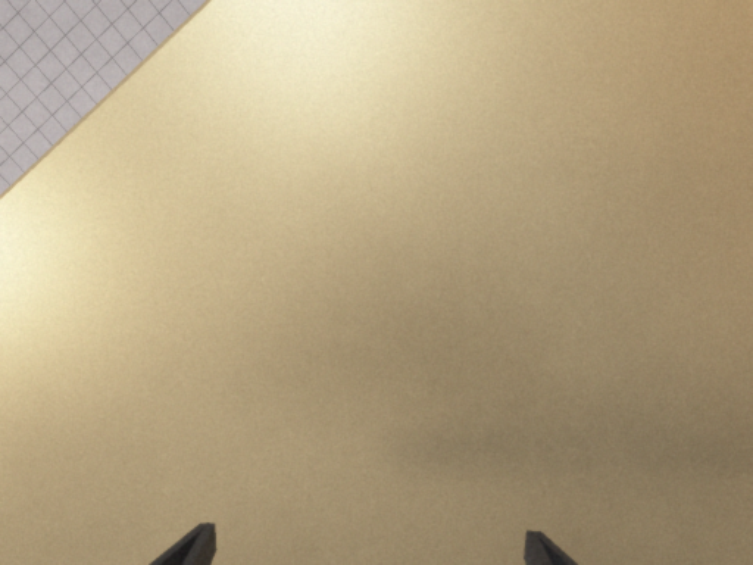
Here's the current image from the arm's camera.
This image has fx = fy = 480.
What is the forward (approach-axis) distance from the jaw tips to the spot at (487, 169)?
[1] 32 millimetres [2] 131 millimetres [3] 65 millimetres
[1] 32 millimetres
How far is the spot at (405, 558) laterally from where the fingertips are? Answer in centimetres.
Right: 1.1 centimetres
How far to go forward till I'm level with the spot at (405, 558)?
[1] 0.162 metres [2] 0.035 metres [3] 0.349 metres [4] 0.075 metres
[2] 0.035 metres
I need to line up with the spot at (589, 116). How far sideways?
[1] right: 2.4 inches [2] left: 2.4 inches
[1] right: 2.4 inches
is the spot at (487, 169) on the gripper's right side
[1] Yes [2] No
[1] Yes
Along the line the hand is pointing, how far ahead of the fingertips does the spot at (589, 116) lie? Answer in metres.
0.031 metres
